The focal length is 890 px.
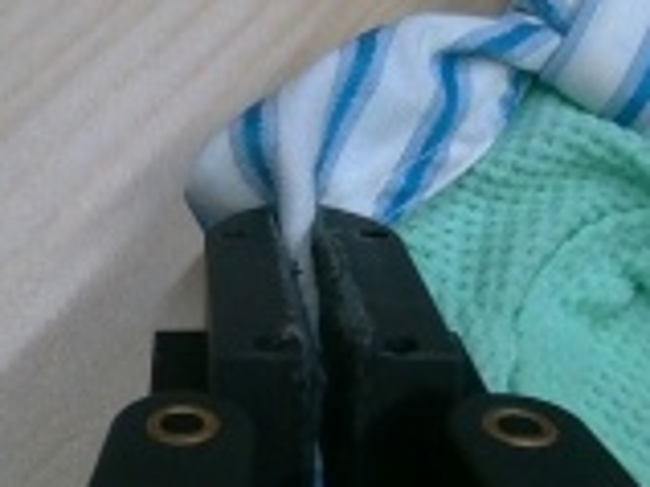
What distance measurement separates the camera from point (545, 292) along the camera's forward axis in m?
0.105

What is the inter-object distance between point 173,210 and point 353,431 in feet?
0.189

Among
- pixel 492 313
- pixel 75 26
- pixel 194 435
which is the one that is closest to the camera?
pixel 194 435

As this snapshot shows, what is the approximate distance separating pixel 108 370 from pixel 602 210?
2.46 inches

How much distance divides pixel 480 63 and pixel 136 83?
0.168 feet

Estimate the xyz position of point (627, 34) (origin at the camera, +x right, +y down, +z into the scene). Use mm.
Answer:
(34, -24, 105)

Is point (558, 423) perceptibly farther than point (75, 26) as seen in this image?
No

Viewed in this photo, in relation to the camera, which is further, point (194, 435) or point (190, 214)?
point (190, 214)

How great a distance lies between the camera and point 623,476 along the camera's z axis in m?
0.065

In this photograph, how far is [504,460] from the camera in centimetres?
6.6

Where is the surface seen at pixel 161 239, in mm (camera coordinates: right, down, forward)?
(-23, -1, 120)

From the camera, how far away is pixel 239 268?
86 millimetres

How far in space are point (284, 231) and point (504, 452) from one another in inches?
1.41

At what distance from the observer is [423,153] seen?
0.337ft

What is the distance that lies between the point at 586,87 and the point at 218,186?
0.143 feet

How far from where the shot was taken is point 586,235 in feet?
0.348

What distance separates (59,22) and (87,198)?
0.030 meters

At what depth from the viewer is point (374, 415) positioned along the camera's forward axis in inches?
2.86

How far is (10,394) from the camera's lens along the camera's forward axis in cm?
10.5

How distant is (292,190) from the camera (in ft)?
0.312

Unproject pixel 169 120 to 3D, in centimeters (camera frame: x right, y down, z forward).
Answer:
(-2.3, -1.8, 12.8)

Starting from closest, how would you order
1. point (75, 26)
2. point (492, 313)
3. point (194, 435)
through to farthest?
point (194, 435) < point (492, 313) < point (75, 26)
